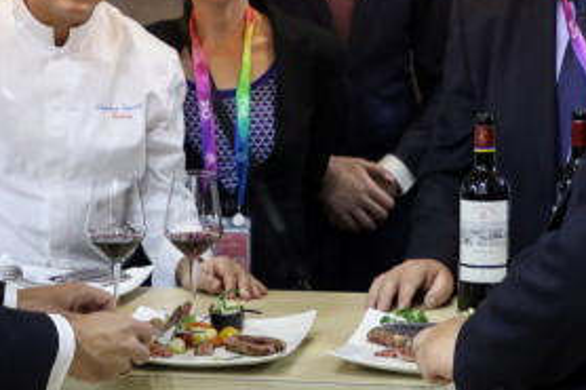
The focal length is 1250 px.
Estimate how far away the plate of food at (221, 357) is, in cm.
177.5
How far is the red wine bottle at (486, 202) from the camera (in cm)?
184.5
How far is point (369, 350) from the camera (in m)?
1.722
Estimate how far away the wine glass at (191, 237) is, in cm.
180.4
